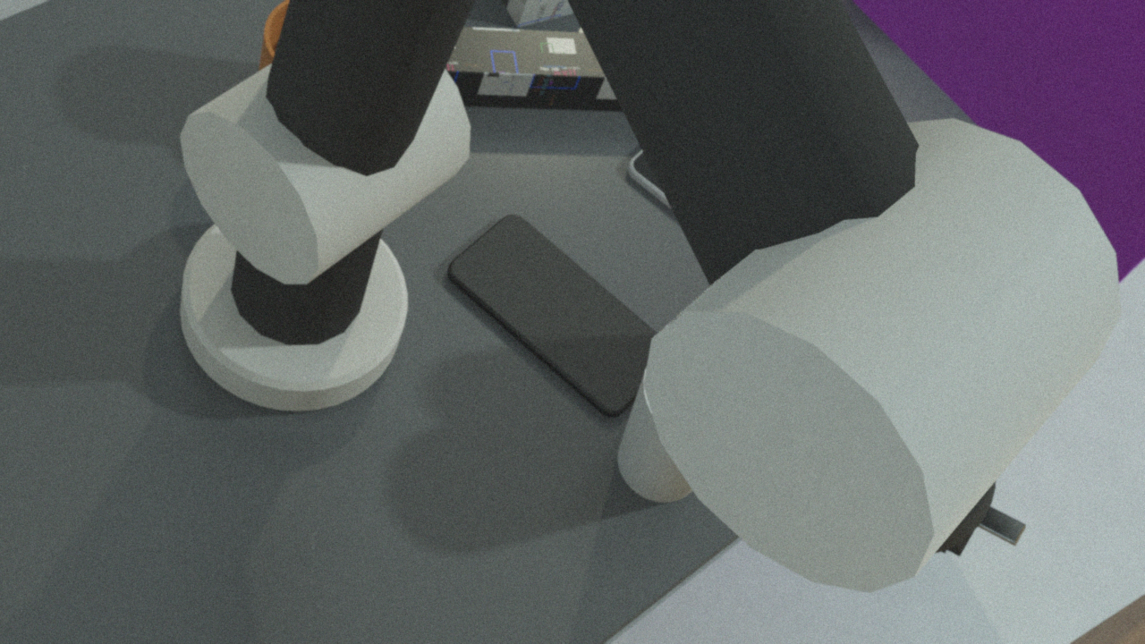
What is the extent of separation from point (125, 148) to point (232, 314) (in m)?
0.165

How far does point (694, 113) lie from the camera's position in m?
0.516

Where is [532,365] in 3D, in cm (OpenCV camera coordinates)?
(-2.7, 2.9, 107.8)

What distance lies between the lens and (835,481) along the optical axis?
1.600ft

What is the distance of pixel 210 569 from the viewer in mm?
951

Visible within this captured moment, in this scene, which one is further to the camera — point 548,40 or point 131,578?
point 548,40

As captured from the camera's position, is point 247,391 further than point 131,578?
Yes

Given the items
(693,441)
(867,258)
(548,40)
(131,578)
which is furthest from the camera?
(548,40)

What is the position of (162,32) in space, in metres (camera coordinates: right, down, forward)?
(-0.290, -0.205, 1.139)

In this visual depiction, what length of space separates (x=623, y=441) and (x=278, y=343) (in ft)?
0.747

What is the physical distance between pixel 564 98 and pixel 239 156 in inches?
15.35

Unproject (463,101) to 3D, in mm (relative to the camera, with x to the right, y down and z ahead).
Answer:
(-79, -160, 1168)

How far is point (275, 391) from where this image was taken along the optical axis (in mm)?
990

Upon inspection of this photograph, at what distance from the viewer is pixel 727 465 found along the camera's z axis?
0.522m

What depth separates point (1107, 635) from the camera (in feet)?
4.496

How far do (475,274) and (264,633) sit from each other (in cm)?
28.8

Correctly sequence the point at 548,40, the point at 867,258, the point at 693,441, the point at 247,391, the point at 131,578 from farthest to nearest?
the point at 548,40 → the point at 247,391 → the point at 131,578 → the point at 693,441 → the point at 867,258

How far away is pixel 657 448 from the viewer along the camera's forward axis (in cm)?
98.3

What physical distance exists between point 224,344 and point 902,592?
118.1cm

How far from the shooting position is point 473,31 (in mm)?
1160

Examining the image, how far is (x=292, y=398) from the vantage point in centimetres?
99.8

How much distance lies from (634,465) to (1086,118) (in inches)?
28.75
